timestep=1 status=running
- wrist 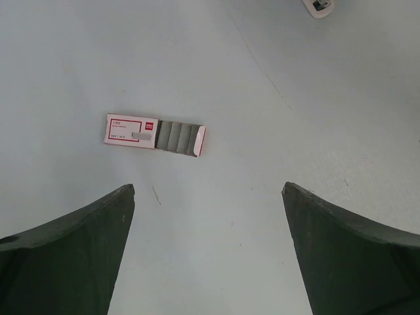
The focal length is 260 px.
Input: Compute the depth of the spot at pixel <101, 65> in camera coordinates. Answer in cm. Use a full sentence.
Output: The distance between the lens and the spot at pixel <101, 65> is 35.1 centimeters.
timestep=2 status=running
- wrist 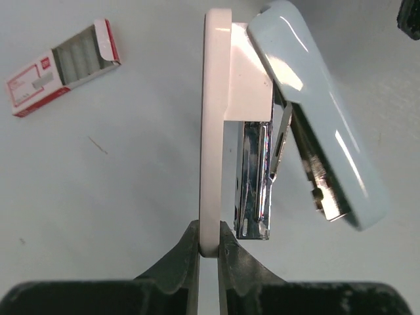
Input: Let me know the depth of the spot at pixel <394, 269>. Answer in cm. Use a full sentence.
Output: The camera sees the spot at pixel <394, 269> at a depth of 18.2 centimeters.
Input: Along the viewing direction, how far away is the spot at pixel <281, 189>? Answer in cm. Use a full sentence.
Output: The range from the camera to the spot at pixel <281, 189> is 19.9 centimeters.
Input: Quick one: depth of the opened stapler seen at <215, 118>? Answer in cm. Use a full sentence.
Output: The opened stapler seen at <215, 118> appears at a camera distance of 10.2 centimeters.
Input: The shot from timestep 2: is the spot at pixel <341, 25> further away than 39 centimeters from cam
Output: nope
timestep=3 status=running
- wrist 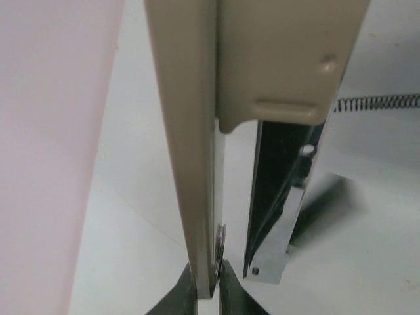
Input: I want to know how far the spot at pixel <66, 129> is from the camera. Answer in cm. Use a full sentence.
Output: The spot at pixel <66, 129> is at a depth of 44.4 centimeters.
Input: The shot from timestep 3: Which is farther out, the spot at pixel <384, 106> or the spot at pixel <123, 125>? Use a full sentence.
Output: Looking at the spot at pixel <384, 106> and the spot at pixel <123, 125>, the one further back is the spot at pixel <123, 125>.
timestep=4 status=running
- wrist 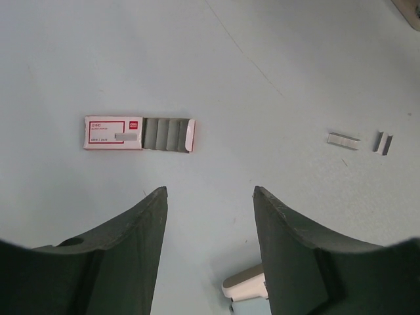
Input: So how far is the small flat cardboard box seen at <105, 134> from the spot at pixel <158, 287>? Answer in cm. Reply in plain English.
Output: Straight-line distance, the small flat cardboard box seen at <105, 134> to the spot at pixel <158, 287>: 19.0 centimeters.
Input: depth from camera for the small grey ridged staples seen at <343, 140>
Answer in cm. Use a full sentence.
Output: From where the picture was taken, the small grey ridged staples seen at <343, 140> are about 31.7 centimeters away.
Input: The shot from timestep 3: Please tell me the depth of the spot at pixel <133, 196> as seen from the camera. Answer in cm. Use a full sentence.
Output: Looking through the camera, the spot at pixel <133, 196> is about 37.9 centimeters away.
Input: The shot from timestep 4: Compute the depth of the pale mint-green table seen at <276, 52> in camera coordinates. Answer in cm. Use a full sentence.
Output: The pale mint-green table seen at <276, 52> is at a depth of 32.5 centimeters.
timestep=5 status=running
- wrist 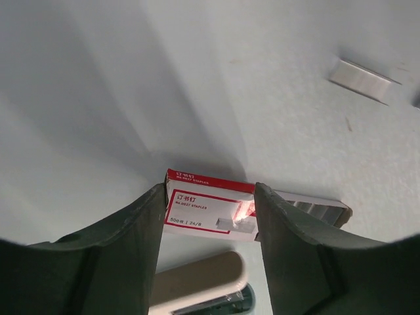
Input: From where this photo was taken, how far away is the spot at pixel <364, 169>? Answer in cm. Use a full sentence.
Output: From where the picture was taken, the spot at pixel <364, 169> is about 16.9 centimeters away.
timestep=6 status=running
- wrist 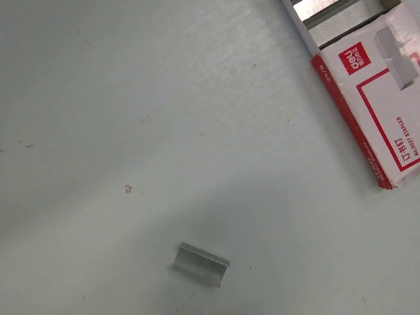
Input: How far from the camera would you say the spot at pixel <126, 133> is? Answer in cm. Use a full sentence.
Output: The camera depth at the spot at pixel <126, 133> is 13.9 centimeters.
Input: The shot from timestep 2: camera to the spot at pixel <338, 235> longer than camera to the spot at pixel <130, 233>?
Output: nope
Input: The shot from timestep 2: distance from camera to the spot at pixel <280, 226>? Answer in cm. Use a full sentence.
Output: Measured from the camera, the spot at pixel <280, 226> is 20.3 centimeters away.
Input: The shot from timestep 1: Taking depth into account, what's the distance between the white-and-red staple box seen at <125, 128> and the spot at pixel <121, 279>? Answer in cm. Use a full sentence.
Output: As the crow flies, the white-and-red staple box seen at <125, 128> to the spot at pixel <121, 279> is 19.5 centimeters.
